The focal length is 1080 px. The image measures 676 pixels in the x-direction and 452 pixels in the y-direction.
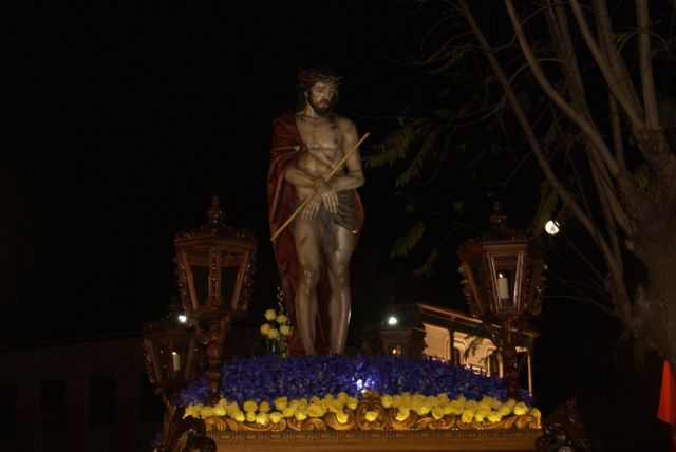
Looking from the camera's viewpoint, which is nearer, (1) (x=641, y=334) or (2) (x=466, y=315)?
(1) (x=641, y=334)

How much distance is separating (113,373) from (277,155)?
24591 mm

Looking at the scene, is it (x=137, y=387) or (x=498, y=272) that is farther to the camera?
(x=137, y=387)

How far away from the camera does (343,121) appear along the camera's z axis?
1112cm

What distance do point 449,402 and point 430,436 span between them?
38 centimetres

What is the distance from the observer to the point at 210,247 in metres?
9.39

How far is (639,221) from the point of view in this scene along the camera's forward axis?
11188 mm

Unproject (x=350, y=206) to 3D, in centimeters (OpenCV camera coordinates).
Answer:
(12, -20, 1095)

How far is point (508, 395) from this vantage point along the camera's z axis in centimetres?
952

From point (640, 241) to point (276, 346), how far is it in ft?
13.2

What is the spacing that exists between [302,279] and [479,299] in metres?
1.82

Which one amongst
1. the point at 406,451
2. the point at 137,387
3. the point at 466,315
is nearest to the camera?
the point at 406,451

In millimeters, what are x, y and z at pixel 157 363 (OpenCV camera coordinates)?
(-2214, 1695, 13266)

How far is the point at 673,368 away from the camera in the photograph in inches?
443

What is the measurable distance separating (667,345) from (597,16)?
141 inches

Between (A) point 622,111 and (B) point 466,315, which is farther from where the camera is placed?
(B) point 466,315

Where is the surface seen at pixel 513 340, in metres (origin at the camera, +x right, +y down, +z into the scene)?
(1.59, 1.04, 9.76)

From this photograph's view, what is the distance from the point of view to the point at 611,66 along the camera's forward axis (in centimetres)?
1146

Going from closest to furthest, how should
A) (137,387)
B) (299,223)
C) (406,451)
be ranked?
1. (406,451)
2. (299,223)
3. (137,387)

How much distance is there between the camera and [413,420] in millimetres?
8969

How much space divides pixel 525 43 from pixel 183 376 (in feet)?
18.2

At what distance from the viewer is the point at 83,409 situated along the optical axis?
1364 inches

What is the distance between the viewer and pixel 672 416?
41.1 feet
